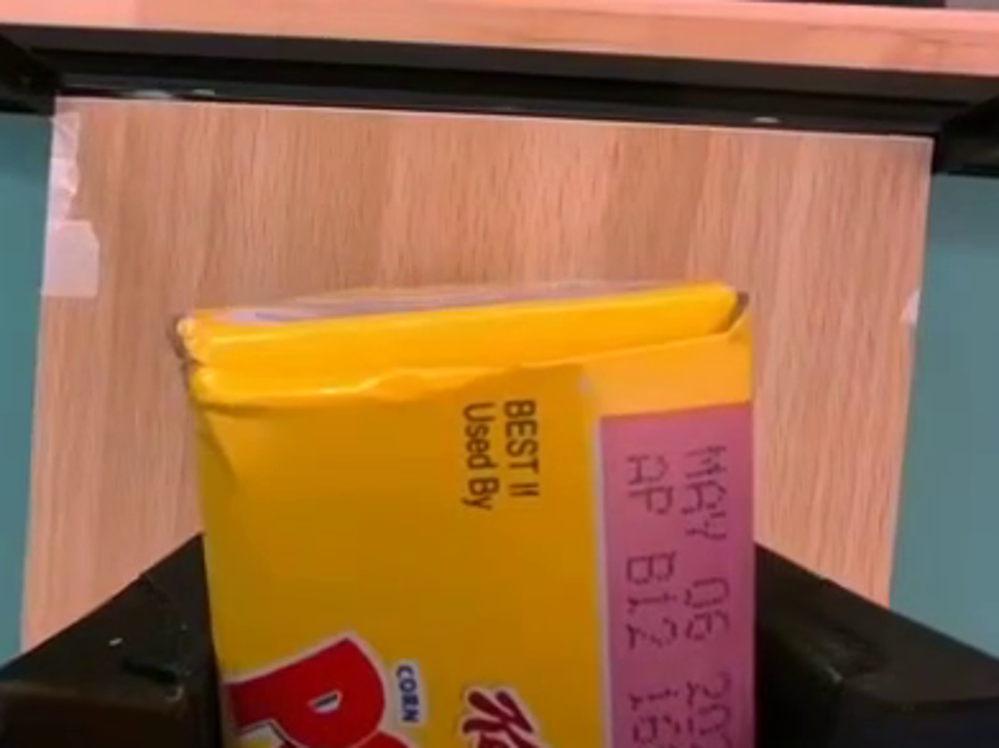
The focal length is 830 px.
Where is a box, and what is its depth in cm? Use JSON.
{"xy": [476, 448], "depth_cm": 5.8}
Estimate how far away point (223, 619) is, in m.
0.06
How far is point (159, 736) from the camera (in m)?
0.05
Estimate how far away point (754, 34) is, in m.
0.21
